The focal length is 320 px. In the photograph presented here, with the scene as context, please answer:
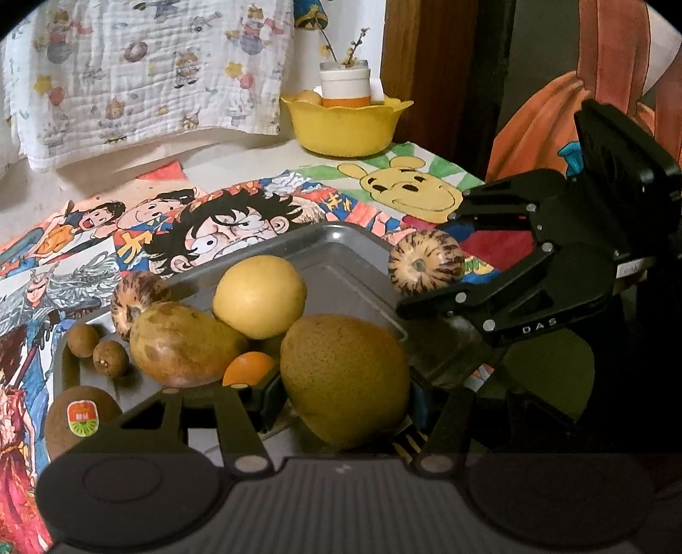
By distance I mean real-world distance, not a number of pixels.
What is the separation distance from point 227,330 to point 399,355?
0.356 ft

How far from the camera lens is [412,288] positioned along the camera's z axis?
8.07 inches

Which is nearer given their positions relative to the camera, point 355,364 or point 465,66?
point 355,364

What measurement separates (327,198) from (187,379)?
0.886ft

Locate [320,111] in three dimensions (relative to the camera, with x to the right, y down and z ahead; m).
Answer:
(-0.035, -0.270, 0.406)

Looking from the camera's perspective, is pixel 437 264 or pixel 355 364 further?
pixel 437 264

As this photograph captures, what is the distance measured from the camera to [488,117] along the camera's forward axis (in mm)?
596

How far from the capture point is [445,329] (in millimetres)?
229

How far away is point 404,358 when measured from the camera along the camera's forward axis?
13.2cm

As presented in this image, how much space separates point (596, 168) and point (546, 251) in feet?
0.210

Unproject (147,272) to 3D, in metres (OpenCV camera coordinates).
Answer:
(-0.144, -0.017, 0.199)

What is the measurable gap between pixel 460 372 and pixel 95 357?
0.817ft

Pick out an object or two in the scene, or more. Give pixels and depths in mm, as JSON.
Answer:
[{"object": "big pear", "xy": [345, 379], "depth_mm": 116}, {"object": "metal tray", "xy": [341, 256], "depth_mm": 290}]

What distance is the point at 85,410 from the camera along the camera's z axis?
0.367 ft

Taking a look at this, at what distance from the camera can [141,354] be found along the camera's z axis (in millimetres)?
153

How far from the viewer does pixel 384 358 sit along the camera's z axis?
0.124m

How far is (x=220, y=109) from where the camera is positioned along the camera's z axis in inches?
16.10

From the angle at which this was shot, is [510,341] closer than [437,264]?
Yes
